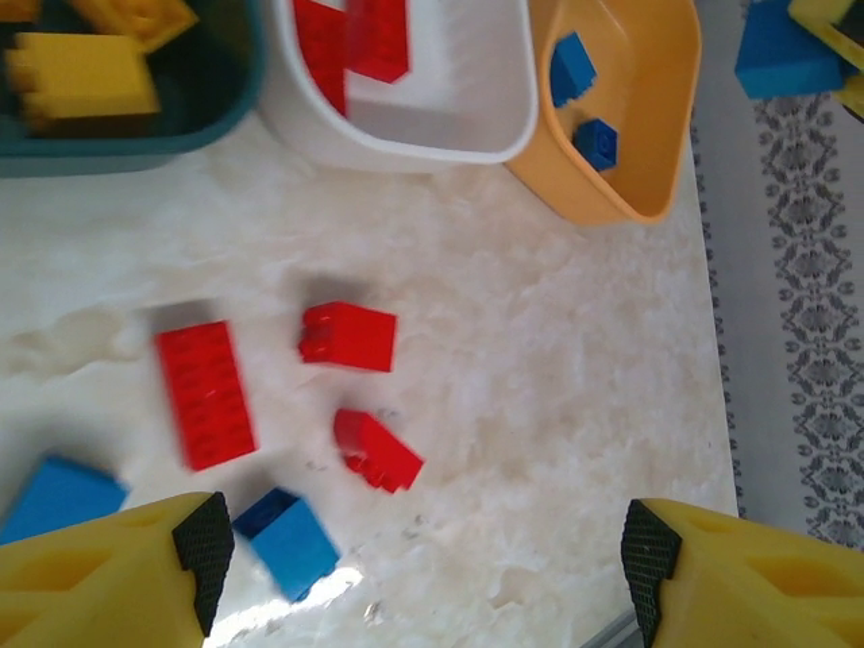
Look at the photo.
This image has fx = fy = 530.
the blue brick at (785, 61) observed depth (cm):
23
the yellow brick at (154, 23) left/right from fingers (cm; positive means right):
-12
tip-to-white tub at (463, 108) offset (cm; positive means right and down and forward):
(2, -5, 31)
the yellow brick at (154, 23) offset from the gripper tips along pointing direction (cm):
19
alignment offset from the tool axis to the blue brick at (785, 61) (cm; use signs: + is right and down):
(16, -8)
